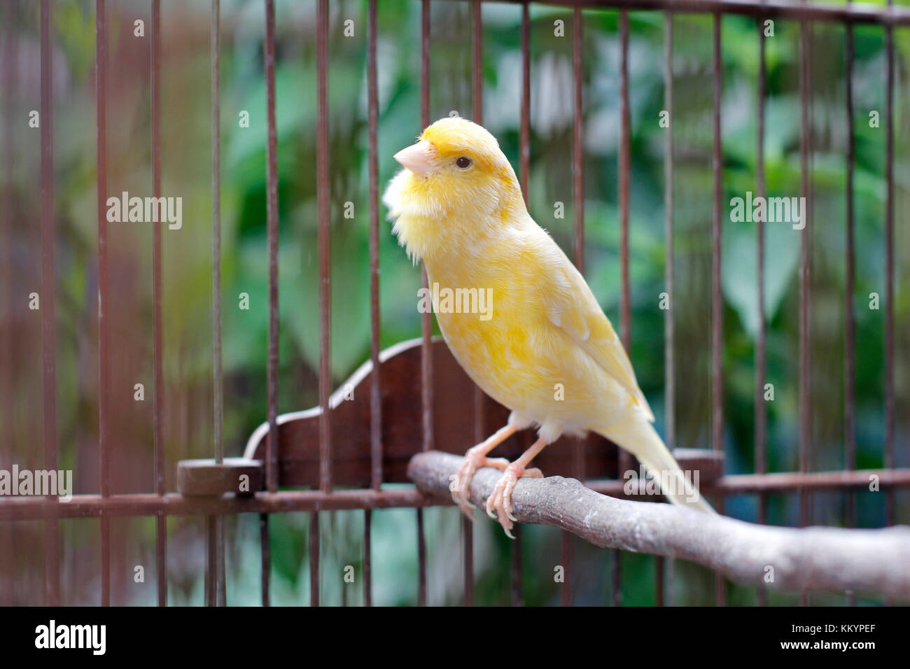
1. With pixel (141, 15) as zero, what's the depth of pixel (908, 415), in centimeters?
8 centimeters
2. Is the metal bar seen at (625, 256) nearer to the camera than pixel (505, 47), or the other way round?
the metal bar seen at (625, 256)
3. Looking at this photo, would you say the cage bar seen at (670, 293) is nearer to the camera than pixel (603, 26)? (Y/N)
Y
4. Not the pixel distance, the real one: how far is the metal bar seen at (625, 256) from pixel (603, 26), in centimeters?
14 centimeters
